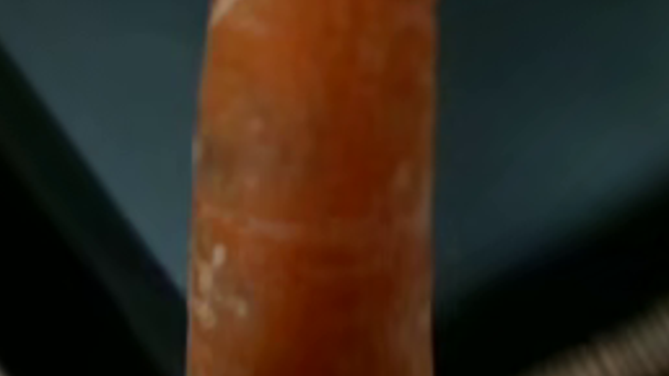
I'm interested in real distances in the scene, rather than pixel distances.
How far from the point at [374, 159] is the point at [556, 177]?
Approximately 11.8 centimetres.
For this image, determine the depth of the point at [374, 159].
Roughly 7.9 centimetres.
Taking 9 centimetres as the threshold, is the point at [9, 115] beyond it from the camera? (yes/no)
yes
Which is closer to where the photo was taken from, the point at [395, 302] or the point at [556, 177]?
The point at [395, 302] is in front.
